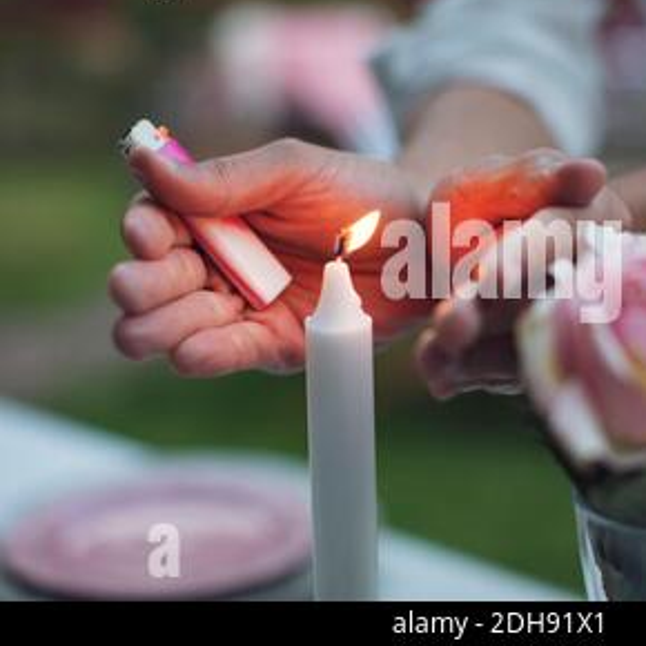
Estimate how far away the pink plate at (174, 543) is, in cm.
149.1
